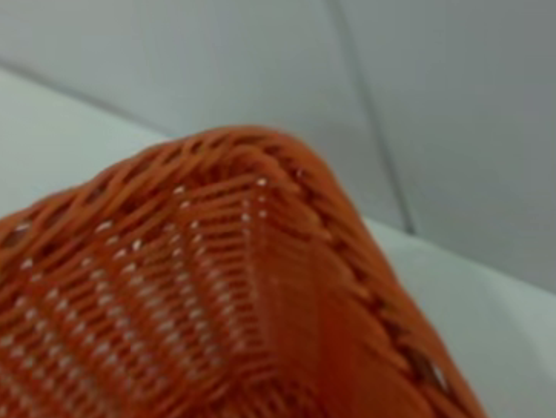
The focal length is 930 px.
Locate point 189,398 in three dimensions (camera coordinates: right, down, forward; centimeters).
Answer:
(-3.3, 7.1, 34.5)

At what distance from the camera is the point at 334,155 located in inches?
14.00

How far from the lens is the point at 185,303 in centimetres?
33.1

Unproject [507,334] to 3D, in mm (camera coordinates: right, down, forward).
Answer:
(83, 45, 331)

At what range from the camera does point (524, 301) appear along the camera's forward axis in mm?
335

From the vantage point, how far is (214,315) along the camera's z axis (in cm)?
33.6

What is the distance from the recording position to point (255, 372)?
0.345 meters

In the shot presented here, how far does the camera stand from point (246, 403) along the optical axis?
13.39 inches

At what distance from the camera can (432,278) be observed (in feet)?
1.171

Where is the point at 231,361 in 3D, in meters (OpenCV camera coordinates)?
(-0.017, 0.057, 0.345)

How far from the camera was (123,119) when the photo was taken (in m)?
0.479

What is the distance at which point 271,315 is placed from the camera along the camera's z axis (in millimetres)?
332
